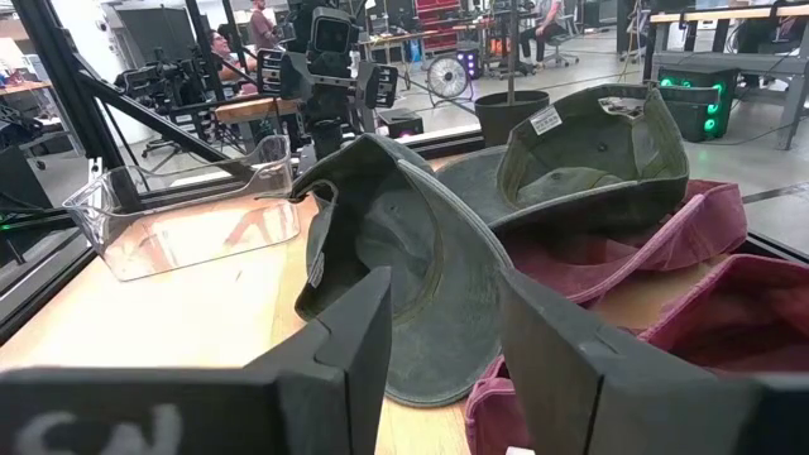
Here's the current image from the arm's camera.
Prompt: Can you tell me the distance from the gripper's fingers to the green cap near (393, 253), in centimetres?
Response: 28.7

